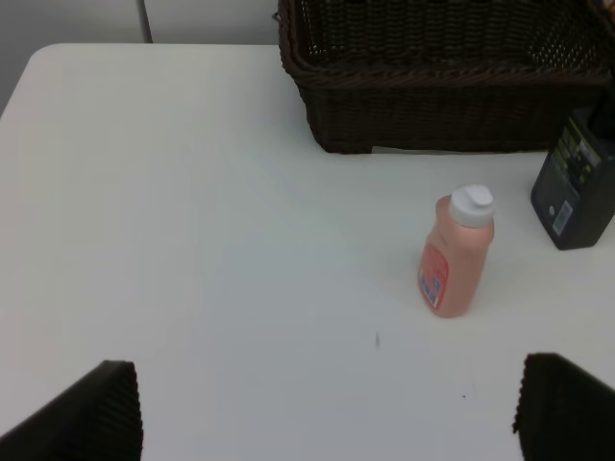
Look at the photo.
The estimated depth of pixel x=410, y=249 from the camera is 48.4 cm.
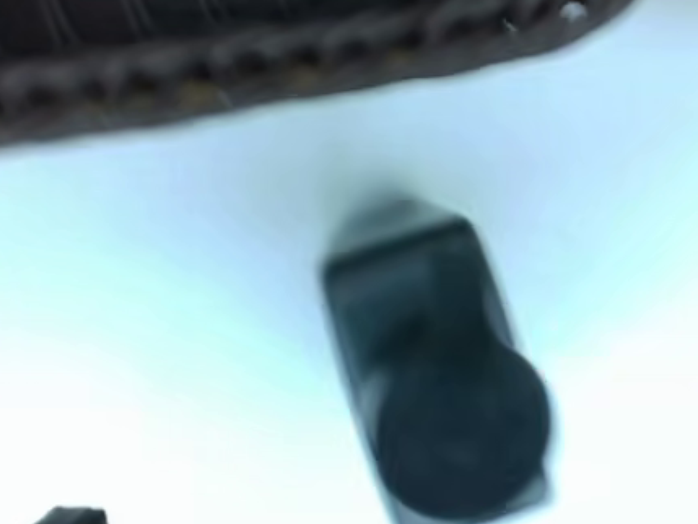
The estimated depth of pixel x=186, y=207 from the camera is 30.0 cm.
